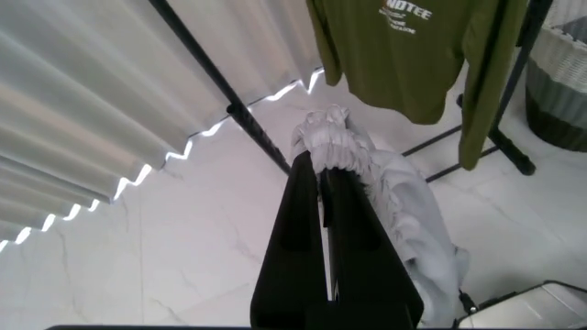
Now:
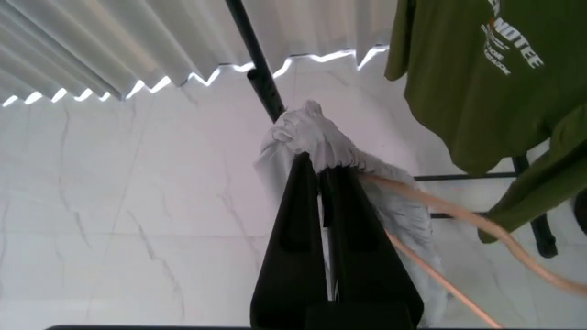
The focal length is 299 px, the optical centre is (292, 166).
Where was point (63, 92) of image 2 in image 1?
[52, 217]
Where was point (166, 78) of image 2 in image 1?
[146, 166]
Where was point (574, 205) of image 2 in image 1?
[527, 121]
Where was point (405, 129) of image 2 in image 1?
[369, 123]
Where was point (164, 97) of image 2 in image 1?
[149, 184]
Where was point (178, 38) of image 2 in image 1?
[147, 126]
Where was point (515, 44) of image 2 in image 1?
[408, 10]
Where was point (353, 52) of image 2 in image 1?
[299, 81]
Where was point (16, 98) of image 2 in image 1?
[6, 242]
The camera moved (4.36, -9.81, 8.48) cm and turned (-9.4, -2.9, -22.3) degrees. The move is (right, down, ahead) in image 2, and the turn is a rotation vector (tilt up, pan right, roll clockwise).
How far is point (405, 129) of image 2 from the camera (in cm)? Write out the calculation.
Same point in image 1: (369, 123)
Lens distortion: small
Corrected for the turn = (369, 123) rotated by (9.4, 2.9, 22.3) degrees = (408, 109)
Shift in y = 109 - 129 = -20 px
Pixels from centre = 109 - 166 = -57 px
Depth = (focal length * move down - pixels from centre * move ahead) / shift = (299 * (-9.81) - (-57) * 8.48) / (-20) = (-2933.19 - (-483.36)) / (-20) = -2449.83 / (-20) = 122.5 cm
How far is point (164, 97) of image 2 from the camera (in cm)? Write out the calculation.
Same point in image 1: (149, 184)
Lens distortion: small
Corrected for the turn = (149, 184) rotated by (9.4, 2.9, 22.3) degrees = (178, 83)
Shift in x = 178 - 164 = 14 px
Pixels from centre = 178 - 292 = -114 px
Depth = (focal length * move right - pixels from centre * move ahead) / shift = (299 * 4.36 - (-114) * 8.48) / 14 = (1303.64 - (-966.72)) / 14 = 2270.36 / 14 = 162.2 cm
